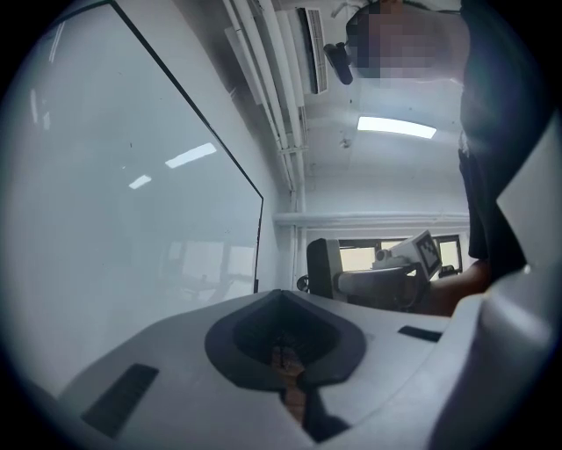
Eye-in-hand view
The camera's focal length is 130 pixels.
The point at (379, 208): more than 3.7 m from the lens or not? Return a boolean.
false
depth of the point at (356, 141)
2.13 m
Measure the point at (275, 101) to the point at (356, 141), straight line.
1.86 m
Check: the point at (281, 132) nearer than 2 m to camera? Return a boolean.
true
Camera-to-point at (275, 101) range?
1.10 m
If I'm looking through this camera, how far away is the point at (284, 152)?
1.77 m
What is the distance between the camera and the point at (304, 139)?
1.99 m
need distance the point at (281, 132) to the point at (284, 152)
0.32 m
